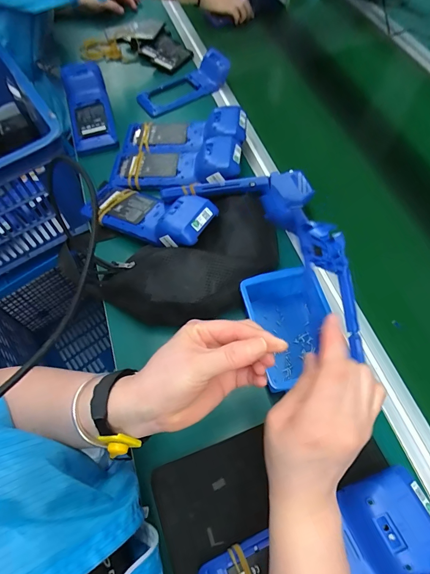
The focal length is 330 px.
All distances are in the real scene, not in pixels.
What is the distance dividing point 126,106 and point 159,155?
0.231m

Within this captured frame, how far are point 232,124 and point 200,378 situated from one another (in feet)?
1.636

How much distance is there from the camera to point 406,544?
26.9 cm

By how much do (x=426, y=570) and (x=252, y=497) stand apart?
158 mm

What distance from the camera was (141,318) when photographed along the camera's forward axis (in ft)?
1.472

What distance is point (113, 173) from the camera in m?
0.614

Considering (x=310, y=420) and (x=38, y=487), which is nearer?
(x=310, y=420)

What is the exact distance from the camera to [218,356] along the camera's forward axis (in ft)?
0.804

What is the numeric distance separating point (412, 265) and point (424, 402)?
524 mm

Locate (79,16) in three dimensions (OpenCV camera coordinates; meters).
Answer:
(-0.336, -0.657, 0.892)

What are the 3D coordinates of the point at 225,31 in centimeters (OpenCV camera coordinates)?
(2.8, -64.5, 92.4)

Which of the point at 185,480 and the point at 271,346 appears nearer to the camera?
the point at 271,346

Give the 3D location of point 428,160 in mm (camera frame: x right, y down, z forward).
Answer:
(689, -396, 1127)

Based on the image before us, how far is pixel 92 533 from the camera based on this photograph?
0.708 ft

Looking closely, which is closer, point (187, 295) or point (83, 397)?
point (83, 397)

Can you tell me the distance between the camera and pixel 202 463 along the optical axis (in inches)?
14.08

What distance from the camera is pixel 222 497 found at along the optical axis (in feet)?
1.109

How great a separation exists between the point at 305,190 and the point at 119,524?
1.475 feet

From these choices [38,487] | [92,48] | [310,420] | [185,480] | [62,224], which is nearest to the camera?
[310,420]

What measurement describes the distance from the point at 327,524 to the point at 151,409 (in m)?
0.151

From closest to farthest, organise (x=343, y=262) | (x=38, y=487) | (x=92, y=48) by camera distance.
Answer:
(x=38, y=487), (x=343, y=262), (x=92, y=48)

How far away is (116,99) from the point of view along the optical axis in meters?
0.748

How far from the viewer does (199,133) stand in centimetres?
63.2
